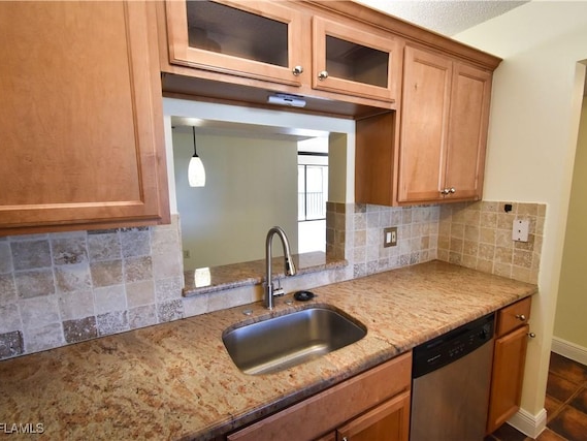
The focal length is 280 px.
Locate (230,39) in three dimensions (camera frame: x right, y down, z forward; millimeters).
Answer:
(-225, -653, 1036)

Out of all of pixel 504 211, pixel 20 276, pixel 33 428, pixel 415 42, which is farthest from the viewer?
pixel 504 211

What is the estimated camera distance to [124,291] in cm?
115

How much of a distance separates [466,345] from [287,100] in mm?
1356

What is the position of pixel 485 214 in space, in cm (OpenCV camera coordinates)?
(123, -4, 177)

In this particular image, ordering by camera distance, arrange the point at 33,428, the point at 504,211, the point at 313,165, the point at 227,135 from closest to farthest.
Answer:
the point at 33,428 < the point at 504,211 < the point at 227,135 < the point at 313,165

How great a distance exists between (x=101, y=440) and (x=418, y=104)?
5.57ft

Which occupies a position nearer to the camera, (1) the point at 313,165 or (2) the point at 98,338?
(2) the point at 98,338

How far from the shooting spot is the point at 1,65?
701mm

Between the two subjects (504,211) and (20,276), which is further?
(504,211)

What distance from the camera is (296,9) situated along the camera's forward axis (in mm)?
1051

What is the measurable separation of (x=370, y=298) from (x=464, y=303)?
45cm

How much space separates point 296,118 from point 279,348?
3.70ft

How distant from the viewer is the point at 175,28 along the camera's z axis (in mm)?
880

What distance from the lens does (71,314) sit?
1.07 m

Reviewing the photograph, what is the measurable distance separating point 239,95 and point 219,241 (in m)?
2.92

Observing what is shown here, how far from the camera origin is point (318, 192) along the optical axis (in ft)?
19.1

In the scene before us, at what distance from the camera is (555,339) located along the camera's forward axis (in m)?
2.38

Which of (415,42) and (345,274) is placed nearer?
(415,42)

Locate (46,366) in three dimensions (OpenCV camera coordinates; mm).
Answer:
(-810, 479, 966)

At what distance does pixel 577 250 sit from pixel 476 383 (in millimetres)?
1722

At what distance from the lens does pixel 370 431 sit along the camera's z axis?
1.03m

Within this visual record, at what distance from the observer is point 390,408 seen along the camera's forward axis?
1074mm
